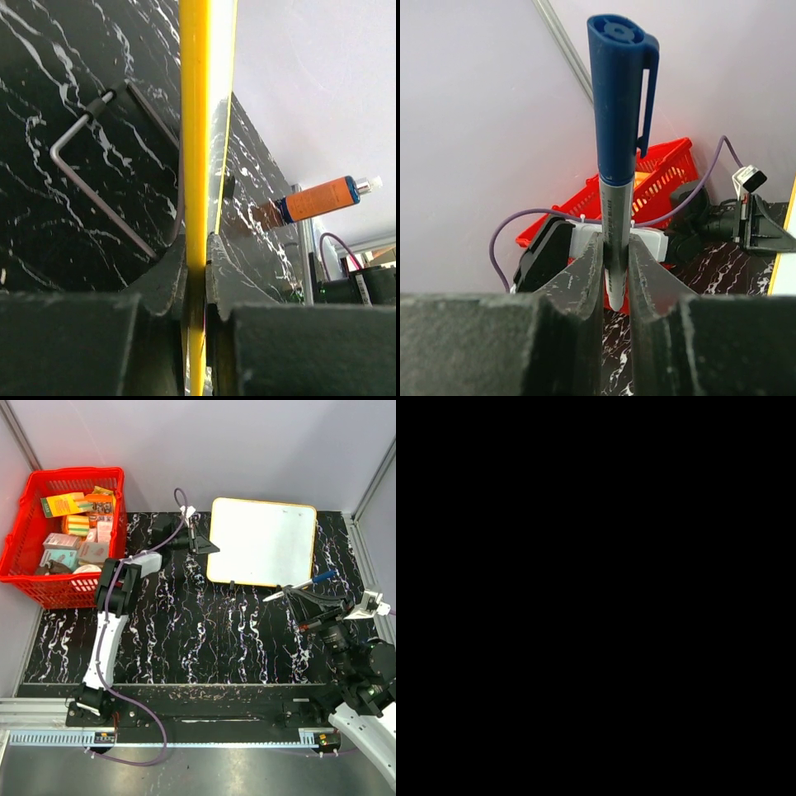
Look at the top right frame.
Which of these two is further from the camera: the pen at (616, 157), the red basket at (676, 169)?
A) the red basket
B) the pen

A)

depth check: the spot at pixel (689, 238) vs the spot at pixel (508, 31), which is farther
A) the spot at pixel (508, 31)
B) the spot at pixel (689, 238)

A)

Say how far the red basket at (676, 169) is from the pen at (616, 157).
A) 74.0 centimetres
B) 47.1 centimetres

A)

